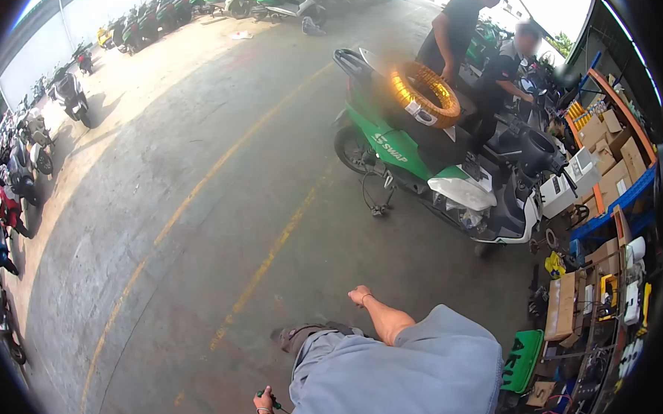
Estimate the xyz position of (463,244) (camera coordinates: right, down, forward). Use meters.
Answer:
(0.983, 0.282, 1.503)

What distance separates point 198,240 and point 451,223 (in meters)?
1.806

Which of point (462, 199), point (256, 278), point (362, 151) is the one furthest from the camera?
point (362, 151)

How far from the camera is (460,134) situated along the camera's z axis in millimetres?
1110

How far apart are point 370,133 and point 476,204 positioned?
766mm

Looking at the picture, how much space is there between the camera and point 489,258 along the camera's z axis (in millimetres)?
1499

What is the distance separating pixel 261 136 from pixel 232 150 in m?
0.299

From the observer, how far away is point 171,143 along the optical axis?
174.1 centimetres

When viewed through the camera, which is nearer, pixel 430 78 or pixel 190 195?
pixel 430 78

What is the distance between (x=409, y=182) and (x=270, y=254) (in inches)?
39.67

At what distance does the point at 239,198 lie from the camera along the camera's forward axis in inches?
64.30

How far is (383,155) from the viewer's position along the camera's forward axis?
1253mm

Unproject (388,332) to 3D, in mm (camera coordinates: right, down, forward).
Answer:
(128, 279, 446)

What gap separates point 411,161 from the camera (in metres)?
1.205

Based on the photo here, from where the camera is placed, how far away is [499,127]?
2.141 m

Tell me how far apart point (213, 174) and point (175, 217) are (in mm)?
478

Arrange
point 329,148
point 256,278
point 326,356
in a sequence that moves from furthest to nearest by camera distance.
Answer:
point 329,148 → point 256,278 → point 326,356

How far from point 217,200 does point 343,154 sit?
101.3cm

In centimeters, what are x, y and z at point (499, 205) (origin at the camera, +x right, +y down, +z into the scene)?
(113.5, 0.0, 124.5)

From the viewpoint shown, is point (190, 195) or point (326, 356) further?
point (190, 195)

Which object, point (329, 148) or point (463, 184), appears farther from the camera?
point (329, 148)

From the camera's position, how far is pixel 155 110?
1.905m

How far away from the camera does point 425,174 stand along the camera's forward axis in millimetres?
1241
